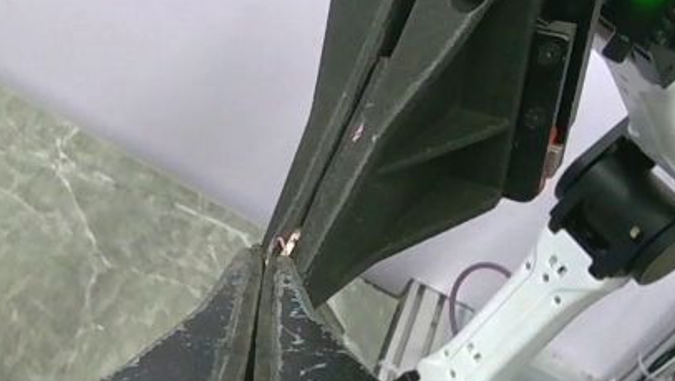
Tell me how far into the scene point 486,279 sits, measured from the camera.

Roughly 93.3 centimeters.

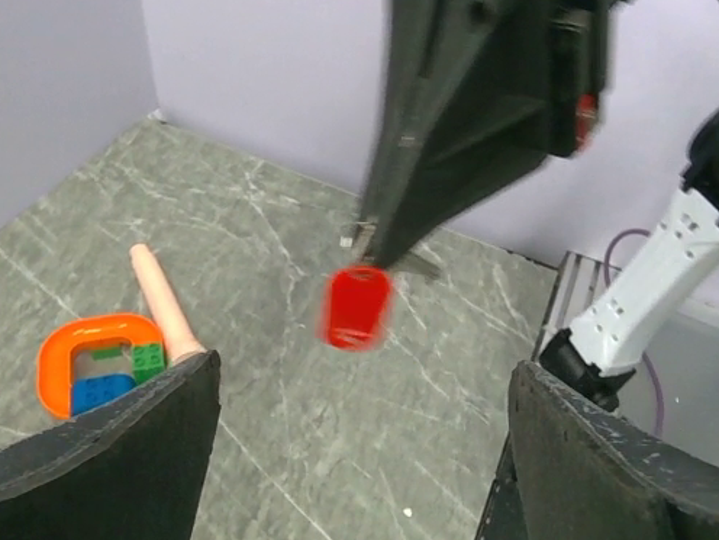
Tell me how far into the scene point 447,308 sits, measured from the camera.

Roughly 83.2 centimeters.

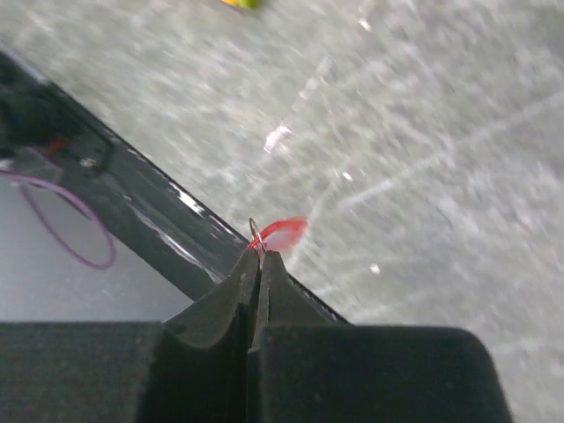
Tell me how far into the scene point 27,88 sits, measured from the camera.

Roughly 45.5 centimeters.

